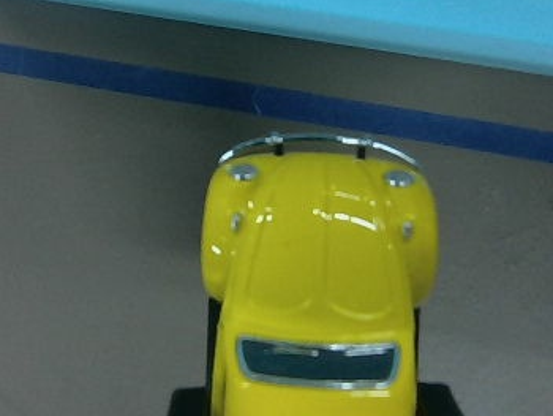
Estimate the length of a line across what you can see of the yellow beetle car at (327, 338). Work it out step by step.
Physical size ~ 3.8 cm
Edges: (215, 338), (416, 338)
Apparent size = 416 - 215 = 201 px
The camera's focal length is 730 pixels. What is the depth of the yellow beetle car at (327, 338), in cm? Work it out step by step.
Distance from the camera = focal length * physical size / apparent size = 730 * 3.8 / 201 = 13.8 cm
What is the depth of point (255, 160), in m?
0.162
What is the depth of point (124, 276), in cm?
26.0
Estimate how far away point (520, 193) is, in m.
0.245
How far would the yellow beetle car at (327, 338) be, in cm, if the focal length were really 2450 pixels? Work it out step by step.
Distance from the camera = focal length * physical size / apparent size = 2450 * 3.8 / 201 = 46.3 cm
